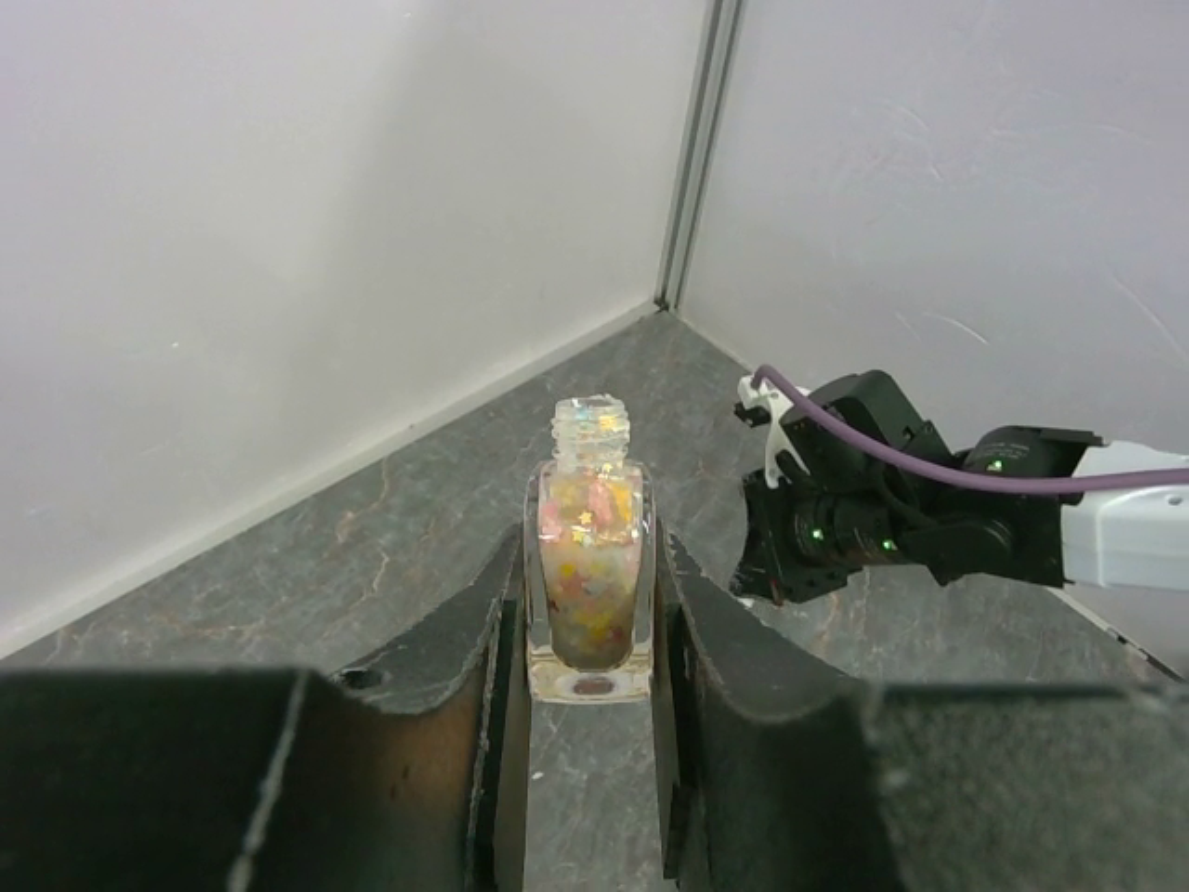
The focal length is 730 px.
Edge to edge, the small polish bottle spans 2.0 centimeters.
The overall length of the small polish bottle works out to 4.8 centimeters.
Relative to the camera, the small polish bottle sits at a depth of 11.0 centimeters.
